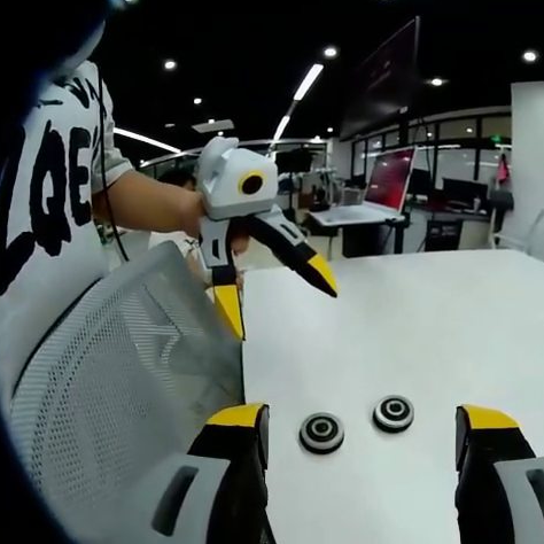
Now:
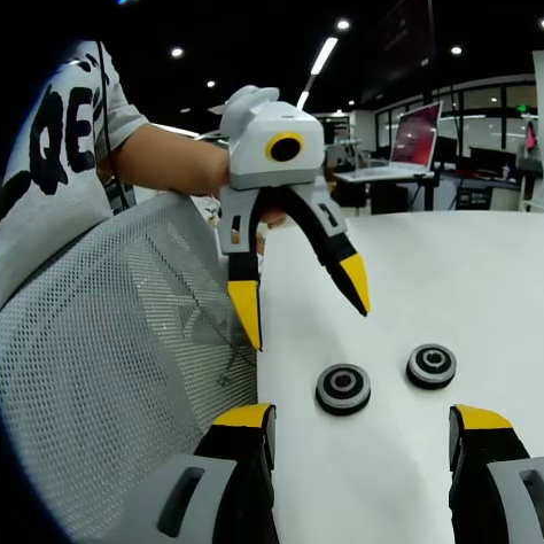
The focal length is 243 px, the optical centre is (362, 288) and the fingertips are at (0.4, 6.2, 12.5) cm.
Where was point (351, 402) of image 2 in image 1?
[329, 444]
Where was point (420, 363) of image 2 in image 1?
[384, 412]
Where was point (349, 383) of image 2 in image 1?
[327, 429]
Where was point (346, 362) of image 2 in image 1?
[323, 411]
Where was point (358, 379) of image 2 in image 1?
[334, 426]
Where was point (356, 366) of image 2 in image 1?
[331, 415]
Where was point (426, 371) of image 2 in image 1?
[389, 418]
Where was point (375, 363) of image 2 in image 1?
[347, 410]
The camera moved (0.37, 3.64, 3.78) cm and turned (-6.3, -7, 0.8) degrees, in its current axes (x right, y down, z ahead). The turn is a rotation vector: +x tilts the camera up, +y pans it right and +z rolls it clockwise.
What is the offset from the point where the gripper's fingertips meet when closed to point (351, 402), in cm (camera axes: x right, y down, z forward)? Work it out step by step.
Match in image 1: (329, 444)
Lens distortion: too large to triangulate
Depth ≈ 16.2 cm
Right of the camera ≈ -0.8 cm
Down from the camera ≈ 8.3 cm
From the fingertips = (right, down, depth) − fingertips = (-0.8, 8.3, 16.2) − (0.4, 6.2, 12.5) = (-1.2, 2.1, 3.7) cm
Between the fingers? no
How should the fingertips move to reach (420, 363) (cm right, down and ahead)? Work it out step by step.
Match in image 1: (384, 412)
Lens distortion: too large to triangulate
Depth ≈ 19.1 cm
Right of the camera ≈ 4.9 cm
Down from the camera ≈ 6.2 cm
From the fingertips = (right, down, depth) − fingertips = (4.9, 6.2, 19.1) − (0.4, 6.2, 12.5) = (4.5, 0.0, 6.6) cm
Between the fingers? no
